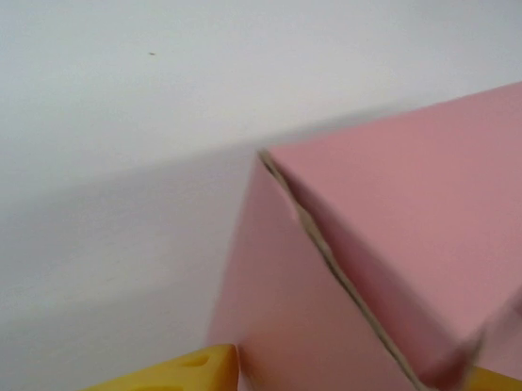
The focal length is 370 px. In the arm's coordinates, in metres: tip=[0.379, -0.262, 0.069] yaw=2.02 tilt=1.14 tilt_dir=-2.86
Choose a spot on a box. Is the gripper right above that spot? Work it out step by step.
Box: pixel (430, 188)
Where the gripper would land: (302, 363)
Offset right in the image ≈ 0.006 m
Offset up in the image ≈ 0.018 m
Image right, in the arm's axes = (cos(yaw), sin(yaw)) = (cos(2.02), sin(2.02)) = (-0.434, 0.901)
Image up, in the arm's axes = (-sin(yaw), cos(yaw)) = (-0.901, -0.434)
Move = offset right × image right + offset up × image up = 0.006 × (-0.434, 0.901) + 0.018 × (-0.901, -0.434) = (-0.019, -0.002) m
Goal = tip + move = (0.379, -0.262) + (-0.019, -0.002) = (0.360, -0.264) m
Length of the move = √((-0.019)² + (-0.002)²) = 0.019 m
Lined up (within 0.02 m)? 0.019 < 0.02, so yes
